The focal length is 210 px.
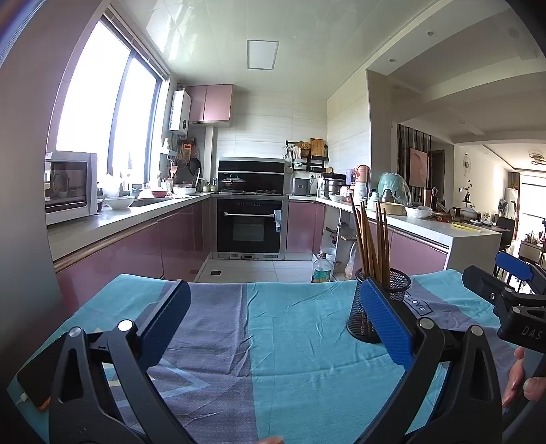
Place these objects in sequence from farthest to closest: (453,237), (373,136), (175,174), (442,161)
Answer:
(442,161) → (175,174) → (373,136) → (453,237)

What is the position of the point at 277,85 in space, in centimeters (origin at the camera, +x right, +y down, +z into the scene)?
(3.6, -183.0, 242.6)

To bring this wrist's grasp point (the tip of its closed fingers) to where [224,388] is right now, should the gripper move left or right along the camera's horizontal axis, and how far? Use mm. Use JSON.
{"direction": "left", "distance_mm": 56}

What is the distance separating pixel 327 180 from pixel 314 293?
201.7cm

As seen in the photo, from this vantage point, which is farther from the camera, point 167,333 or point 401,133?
point 401,133

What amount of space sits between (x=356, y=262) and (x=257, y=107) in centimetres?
246.8

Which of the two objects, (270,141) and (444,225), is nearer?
(444,225)

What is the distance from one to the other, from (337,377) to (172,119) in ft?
8.945

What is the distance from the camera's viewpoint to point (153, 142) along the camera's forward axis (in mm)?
1992

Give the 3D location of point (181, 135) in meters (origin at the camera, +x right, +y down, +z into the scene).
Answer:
(-1.239, -1.138, 2.434)

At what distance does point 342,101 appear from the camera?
2264 mm

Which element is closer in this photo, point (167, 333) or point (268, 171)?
point (167, 333)

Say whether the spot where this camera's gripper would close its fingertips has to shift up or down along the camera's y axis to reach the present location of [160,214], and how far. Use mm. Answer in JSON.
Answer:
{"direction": "up", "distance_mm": 67}

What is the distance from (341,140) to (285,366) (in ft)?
8.593

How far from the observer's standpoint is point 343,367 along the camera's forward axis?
0.215 metres

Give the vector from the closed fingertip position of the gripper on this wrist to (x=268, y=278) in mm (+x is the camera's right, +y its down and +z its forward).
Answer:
(-65, 545, 1920)

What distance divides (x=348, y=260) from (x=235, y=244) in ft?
4.360

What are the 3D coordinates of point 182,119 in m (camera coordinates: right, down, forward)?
(-1.138, -1.242, 2.191)

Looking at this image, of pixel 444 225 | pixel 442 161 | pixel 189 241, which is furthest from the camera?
pixel 442 161

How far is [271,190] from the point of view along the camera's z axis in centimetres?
281.1

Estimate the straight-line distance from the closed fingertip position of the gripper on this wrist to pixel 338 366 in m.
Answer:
0.197

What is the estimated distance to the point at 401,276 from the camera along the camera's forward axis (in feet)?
1.037

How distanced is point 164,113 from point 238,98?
1.170 m

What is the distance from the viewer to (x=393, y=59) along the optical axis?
1289mm

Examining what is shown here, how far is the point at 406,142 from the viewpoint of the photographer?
10.240 feet

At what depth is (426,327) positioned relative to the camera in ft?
0.198

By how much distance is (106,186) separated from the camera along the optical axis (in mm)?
1064
